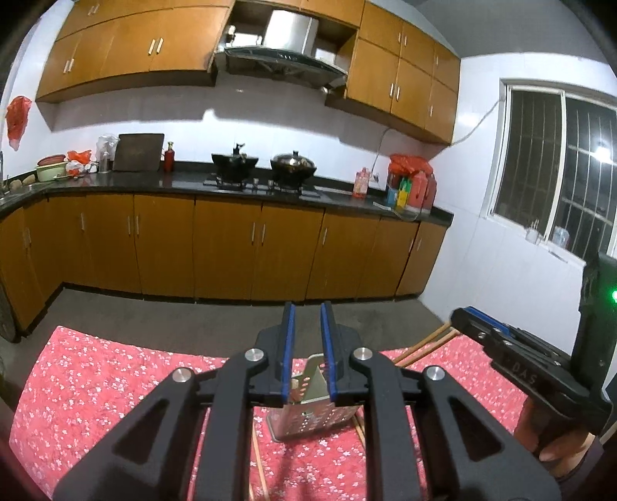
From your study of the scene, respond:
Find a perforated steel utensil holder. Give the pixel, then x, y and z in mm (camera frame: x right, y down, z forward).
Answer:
(314, 416), at (9, 215, 254)

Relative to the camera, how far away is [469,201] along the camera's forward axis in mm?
1591

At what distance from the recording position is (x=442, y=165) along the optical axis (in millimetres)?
1865

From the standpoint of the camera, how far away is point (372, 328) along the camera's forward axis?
1.589 meters

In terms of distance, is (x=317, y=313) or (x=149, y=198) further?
(x=317, y=313)

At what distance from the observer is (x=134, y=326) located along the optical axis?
1066mm

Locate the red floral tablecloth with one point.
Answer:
(116, 385)

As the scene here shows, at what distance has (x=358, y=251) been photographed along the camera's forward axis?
162.5 centimetres

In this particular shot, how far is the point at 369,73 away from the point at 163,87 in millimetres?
1548

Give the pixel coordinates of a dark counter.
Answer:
[193,181]

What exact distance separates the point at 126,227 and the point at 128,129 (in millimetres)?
902

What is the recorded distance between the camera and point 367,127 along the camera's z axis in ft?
6.047

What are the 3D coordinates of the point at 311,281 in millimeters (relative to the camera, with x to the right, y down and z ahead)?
(25, 209, 1626)

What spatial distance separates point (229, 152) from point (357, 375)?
1846 mm

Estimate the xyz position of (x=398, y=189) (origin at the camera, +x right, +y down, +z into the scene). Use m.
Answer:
(0.825, -0.564, 2.006)

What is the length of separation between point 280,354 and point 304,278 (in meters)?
1.524

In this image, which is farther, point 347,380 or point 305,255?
point 305,255

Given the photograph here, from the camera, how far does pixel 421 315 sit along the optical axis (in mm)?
1843

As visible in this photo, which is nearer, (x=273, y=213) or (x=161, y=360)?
(x=161, y=360)

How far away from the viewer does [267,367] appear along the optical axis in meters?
0.071
